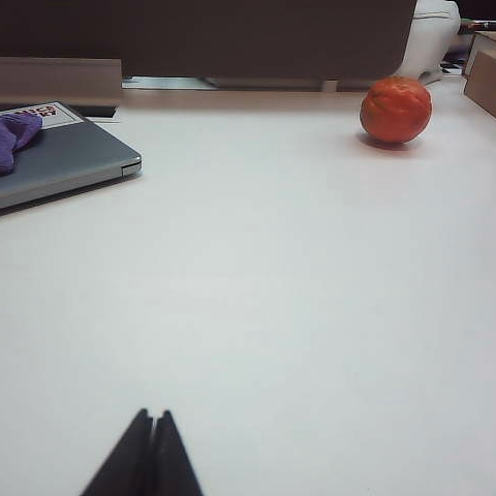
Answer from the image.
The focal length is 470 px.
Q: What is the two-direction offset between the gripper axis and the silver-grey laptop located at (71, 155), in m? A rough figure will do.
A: You'd move 0.13 metres to the left and 0.09 metres down.
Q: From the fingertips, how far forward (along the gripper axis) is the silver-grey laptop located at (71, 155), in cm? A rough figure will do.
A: The silver-grey laptop located at (71, 155): 39 centimetres.
